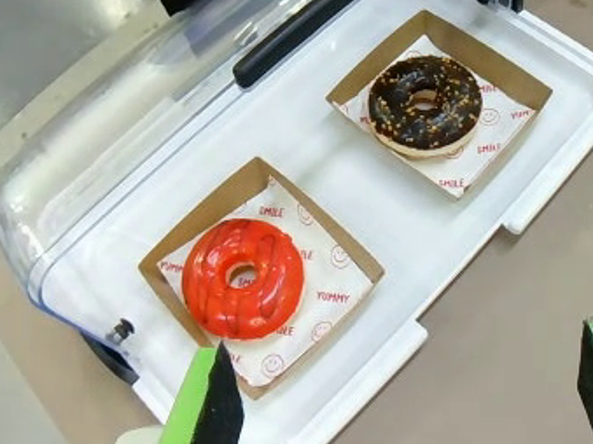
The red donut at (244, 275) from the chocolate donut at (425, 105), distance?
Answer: 0.196 metres
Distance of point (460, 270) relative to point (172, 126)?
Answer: 0.244 metres
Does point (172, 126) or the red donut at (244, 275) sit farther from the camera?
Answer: The red donut at (244, 275)
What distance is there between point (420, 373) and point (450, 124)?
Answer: 0.193 metres
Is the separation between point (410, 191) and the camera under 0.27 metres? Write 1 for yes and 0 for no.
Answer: 0
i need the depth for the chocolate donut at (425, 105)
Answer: 0.494 metres
